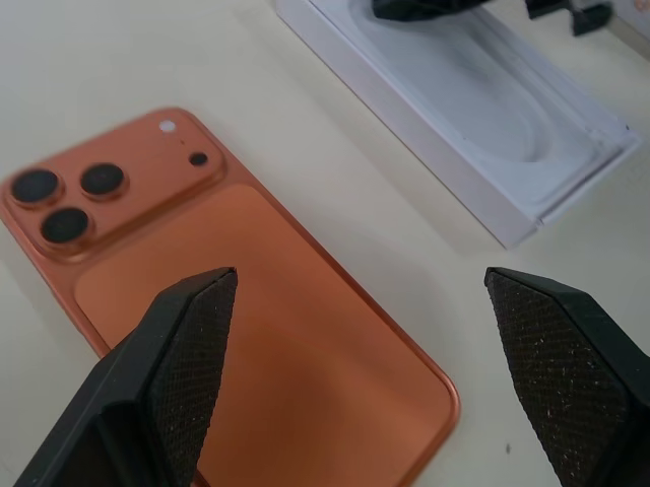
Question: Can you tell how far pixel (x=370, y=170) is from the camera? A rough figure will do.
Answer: Approx. 19 cm

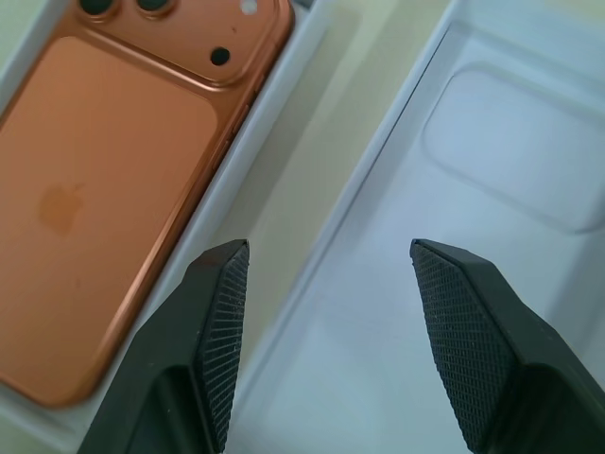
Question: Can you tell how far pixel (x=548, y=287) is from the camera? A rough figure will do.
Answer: Approx. 13 cm

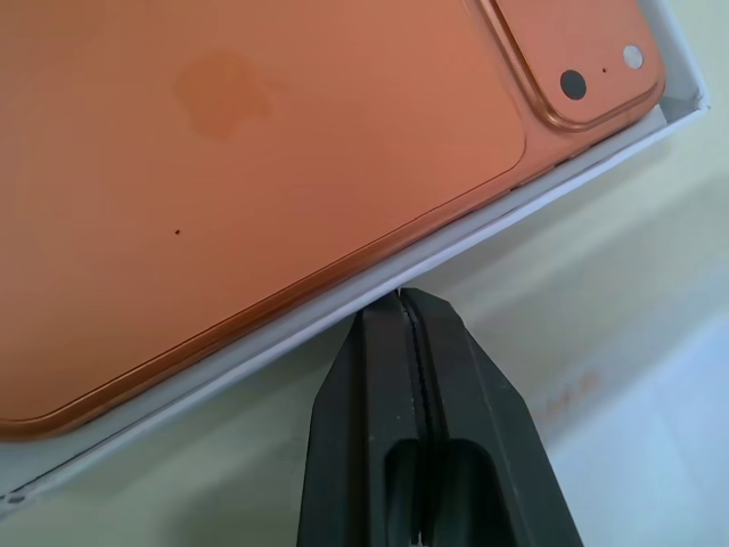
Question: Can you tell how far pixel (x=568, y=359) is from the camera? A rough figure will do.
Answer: Approx. 11 cm

